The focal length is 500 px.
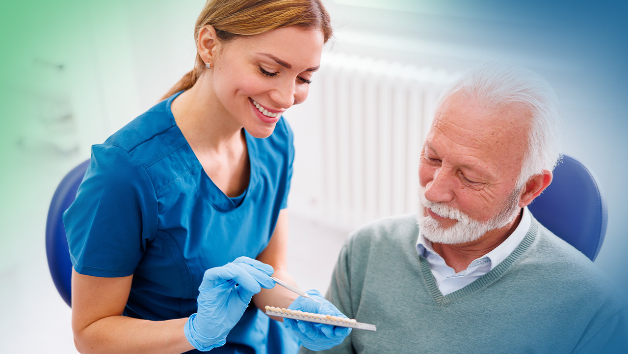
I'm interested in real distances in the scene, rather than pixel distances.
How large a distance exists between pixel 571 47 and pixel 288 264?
64.4 inches

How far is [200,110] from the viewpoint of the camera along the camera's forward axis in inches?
46.5

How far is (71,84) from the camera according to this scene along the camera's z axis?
2.24 meters

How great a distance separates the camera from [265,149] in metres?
1.40

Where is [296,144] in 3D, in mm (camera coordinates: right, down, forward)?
(-104, -186, 2914)

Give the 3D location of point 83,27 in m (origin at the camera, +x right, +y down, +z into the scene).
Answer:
(-1.02, -0.66, 2.23)

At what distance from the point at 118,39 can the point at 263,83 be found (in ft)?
5.39

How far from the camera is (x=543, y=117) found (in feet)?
3.66

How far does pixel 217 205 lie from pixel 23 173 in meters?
1.41

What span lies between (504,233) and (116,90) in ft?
6.40

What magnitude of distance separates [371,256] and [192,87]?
639 millimetres

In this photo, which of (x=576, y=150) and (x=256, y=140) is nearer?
(x=256, y=140)

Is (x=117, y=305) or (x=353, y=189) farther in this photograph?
(x=353, y=189)

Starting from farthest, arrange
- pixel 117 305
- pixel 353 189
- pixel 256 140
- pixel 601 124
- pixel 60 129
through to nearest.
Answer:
1. pixel 353 189
2. pixel 60 129
3. pixel 601 124
4. pixel 256 140
5. pixel 117 305

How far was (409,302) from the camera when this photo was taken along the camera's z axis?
124 centimetres

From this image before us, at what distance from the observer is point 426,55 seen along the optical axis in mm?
2311

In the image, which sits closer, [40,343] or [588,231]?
[588,231]

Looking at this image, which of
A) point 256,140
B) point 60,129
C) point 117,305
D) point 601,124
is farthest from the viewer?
point 60,129

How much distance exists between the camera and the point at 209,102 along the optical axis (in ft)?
3.82

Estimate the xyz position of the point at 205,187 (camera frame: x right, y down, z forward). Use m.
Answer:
(-0.26, 0.03, 1.19)

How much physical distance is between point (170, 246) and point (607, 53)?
1.62 m

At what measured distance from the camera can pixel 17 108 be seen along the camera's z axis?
6.85 feet

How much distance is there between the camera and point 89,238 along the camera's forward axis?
3.42ft
